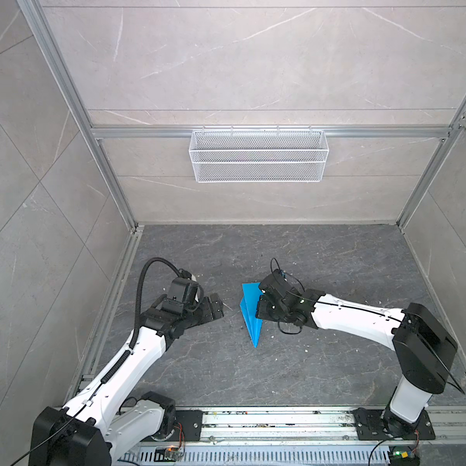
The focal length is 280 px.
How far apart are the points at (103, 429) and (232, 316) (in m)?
0.56
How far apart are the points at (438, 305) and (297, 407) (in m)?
0.66
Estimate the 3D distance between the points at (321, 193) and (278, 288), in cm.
61.8
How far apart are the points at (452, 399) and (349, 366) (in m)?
0.28
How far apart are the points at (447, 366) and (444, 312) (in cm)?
66.0
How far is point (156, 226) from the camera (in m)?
1.23
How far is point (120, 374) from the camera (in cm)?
46.7
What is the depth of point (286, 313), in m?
0.66
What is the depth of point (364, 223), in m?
1.27
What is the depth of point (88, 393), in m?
0.43
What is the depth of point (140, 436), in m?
0.58
